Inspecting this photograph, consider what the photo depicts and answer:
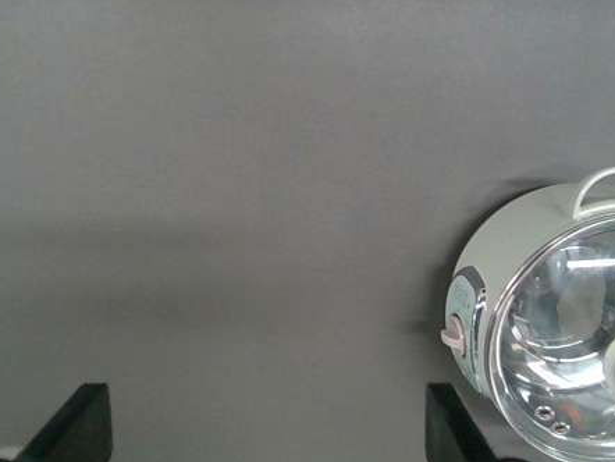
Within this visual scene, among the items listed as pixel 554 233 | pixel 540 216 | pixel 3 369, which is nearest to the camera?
pixel 554 233

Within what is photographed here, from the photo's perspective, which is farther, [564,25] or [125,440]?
[125,440]

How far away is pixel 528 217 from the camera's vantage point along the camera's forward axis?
1.657 ft

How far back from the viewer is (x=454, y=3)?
0.519 metres

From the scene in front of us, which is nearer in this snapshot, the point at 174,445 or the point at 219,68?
the point at 219,68

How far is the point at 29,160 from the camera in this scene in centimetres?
55.3

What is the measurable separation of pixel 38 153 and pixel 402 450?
53.7 cm

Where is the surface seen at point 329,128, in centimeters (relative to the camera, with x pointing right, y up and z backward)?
(2.2, 10.5, -55.1)

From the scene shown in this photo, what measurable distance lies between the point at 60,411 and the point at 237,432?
55.0cm

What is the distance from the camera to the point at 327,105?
544 mm

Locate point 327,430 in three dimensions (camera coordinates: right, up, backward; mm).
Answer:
(24, -238, -650)

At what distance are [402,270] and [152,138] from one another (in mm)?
302

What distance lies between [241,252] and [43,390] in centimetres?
29.2

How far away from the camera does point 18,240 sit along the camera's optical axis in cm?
57.7

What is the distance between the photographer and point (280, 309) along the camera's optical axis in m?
0.606

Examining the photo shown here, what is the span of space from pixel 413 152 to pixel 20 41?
0.413 metres

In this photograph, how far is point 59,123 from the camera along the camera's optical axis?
1.781 feet

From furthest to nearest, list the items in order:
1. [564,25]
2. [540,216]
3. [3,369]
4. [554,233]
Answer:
[3,369], [564,25], [540,216], [554,233]

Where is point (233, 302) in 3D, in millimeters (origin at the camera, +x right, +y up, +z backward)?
(-83, -80, -602)

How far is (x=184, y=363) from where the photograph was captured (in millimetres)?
622

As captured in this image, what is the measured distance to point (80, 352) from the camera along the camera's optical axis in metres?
0.615

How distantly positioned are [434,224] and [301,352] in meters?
0.208

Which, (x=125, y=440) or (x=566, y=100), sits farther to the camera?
(x=125, y=440)
